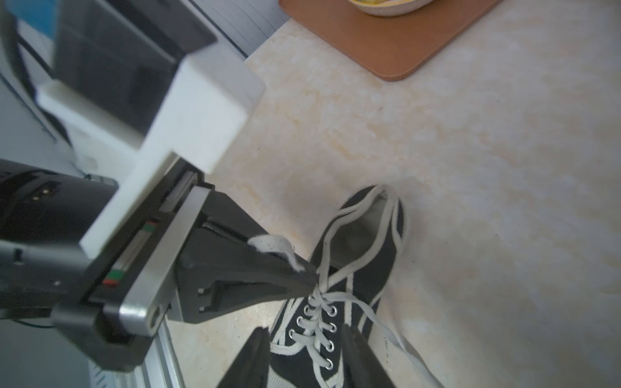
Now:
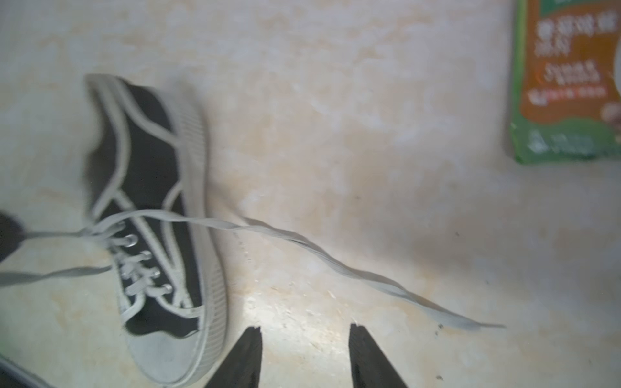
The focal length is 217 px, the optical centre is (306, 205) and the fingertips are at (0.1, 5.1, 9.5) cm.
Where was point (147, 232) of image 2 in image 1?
[349, 315]
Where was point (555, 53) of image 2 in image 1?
out of view
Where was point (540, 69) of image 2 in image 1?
out of view
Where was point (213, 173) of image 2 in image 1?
[392, 275]
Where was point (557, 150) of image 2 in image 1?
out of view
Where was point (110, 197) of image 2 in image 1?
[345, 275]
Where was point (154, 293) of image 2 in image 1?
[315, 357]
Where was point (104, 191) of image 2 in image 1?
[344, 268]
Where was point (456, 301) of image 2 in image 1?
out of view
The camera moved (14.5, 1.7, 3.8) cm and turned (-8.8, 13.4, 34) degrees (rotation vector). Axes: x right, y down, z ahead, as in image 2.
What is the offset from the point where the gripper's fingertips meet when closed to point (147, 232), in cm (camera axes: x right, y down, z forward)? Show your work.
Match in image 1: (349, 315)
Lens distortion: small
Without the rotation = (349, 315) rotated by (8.8, -13.4, -34) degrees = (339, 250)
Shift in x = 339 - 147 = 192 px
Pixels from centre = 339 - 306 = 33 px
Depth = (focal length * move right - pixels from centre * move ahead) / shift = (217 * 14.5 - 33 * 3.8) / 192 = (3146.5 - 125.4) / 192 = 3021.1 / 192 = 15.7 cm
Right of the camera ≈ -11.4 cm
Down from the camera ≈ 1.8 cm
Offset = (right, down, depth) - fingertips = (-11.4, 1.8, 15.7) - (0.1, 5.1, 9.5) = (-11.5, -3.3, 6.2) cm
Between the fingers? no
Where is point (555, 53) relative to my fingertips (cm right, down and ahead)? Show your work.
Match in image 1: out of view, so can't triangulate
Estimated depth ≈ 15.4 cm
Right of the camera ≈ 17.6 cm
Down from the camera ≈ -10.1 cm
Offset = (right, down, depth) - fingertips = (17.6, -10.1, 15.4) - (0.1, 5.1, 9.5) = (17.5, -15.2, 5.9) cm
Between the fingers? no
